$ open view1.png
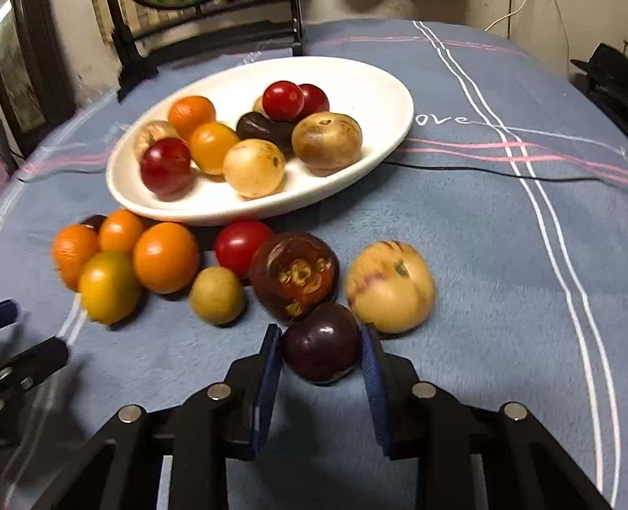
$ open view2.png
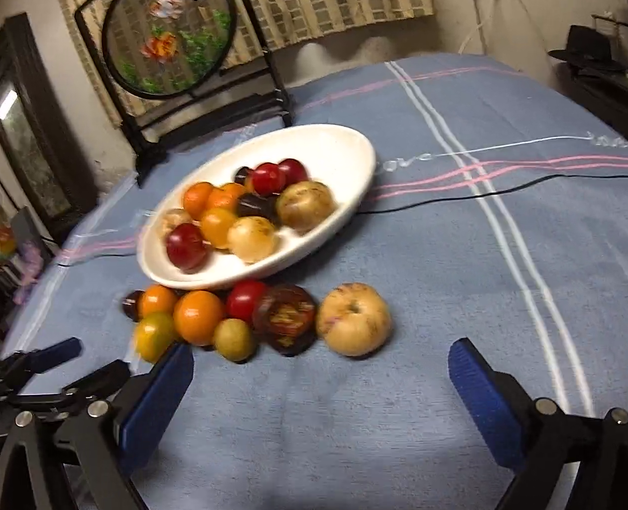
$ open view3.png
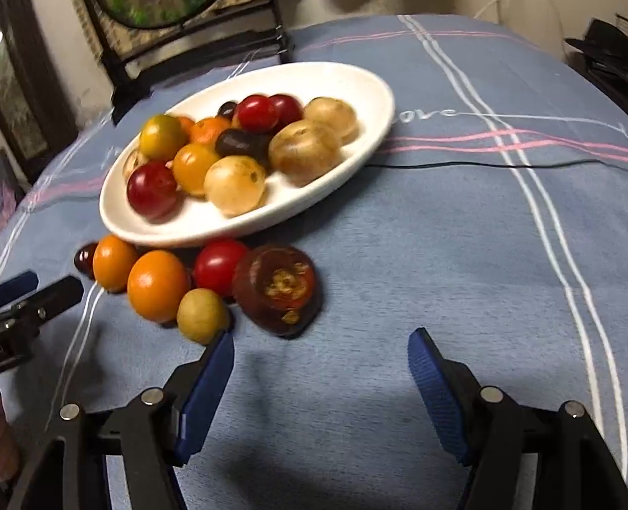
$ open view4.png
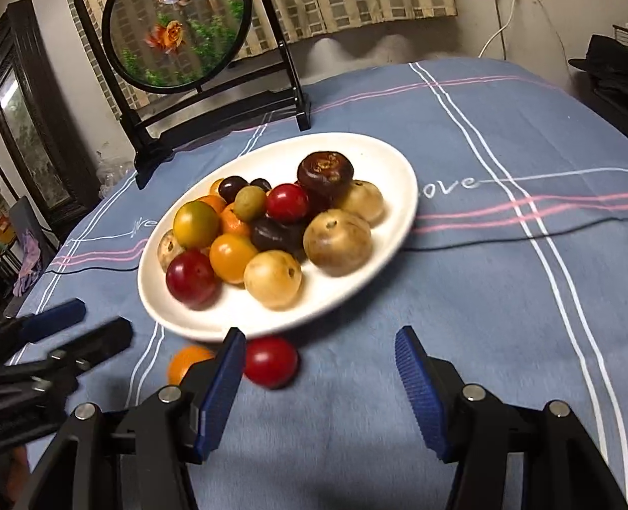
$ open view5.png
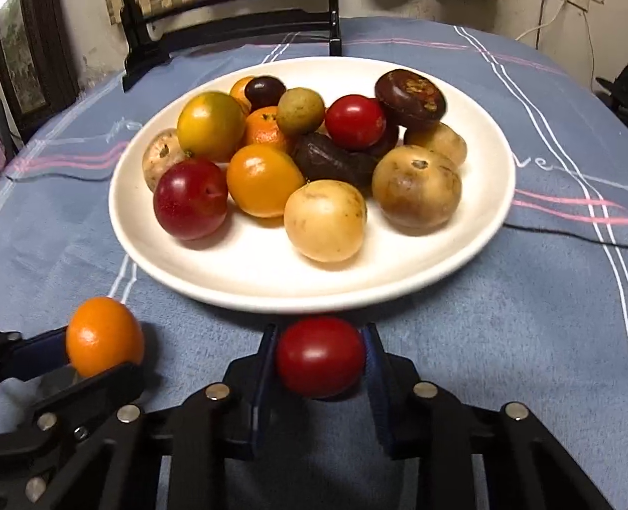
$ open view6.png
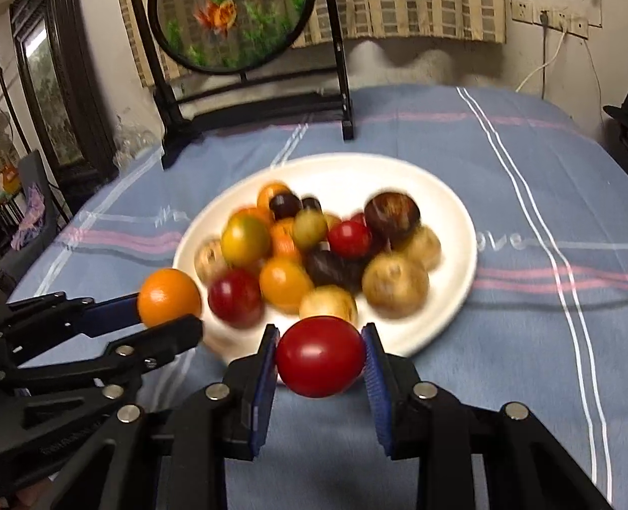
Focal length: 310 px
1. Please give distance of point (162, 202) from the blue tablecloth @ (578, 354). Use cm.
50.7 cm
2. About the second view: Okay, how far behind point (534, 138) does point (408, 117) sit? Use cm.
11.3 cm
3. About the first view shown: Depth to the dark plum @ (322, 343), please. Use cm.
11.1 cm
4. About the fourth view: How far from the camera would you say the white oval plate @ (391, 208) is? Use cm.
23.5 cm
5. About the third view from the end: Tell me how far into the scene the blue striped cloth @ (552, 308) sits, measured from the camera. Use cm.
14.3 cm
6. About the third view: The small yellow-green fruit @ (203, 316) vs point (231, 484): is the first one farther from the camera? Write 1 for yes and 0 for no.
1
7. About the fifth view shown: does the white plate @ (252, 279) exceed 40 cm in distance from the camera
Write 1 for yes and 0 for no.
0
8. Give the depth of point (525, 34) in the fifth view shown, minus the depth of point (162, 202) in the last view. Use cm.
23.1 cm
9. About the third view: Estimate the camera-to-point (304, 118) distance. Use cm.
20.9 cm
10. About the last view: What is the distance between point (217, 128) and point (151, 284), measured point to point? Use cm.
47.3 cm
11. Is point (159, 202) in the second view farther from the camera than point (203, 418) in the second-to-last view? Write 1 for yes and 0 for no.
1
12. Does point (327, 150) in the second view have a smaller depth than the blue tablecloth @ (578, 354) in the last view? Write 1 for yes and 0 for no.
0
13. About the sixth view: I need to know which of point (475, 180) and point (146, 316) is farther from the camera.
point (475, 180)
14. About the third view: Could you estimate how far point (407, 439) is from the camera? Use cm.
10.1 cm
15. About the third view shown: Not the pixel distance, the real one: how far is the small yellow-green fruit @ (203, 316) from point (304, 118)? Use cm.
15.4 cm
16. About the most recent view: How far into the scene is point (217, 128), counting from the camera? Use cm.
53.2 cm
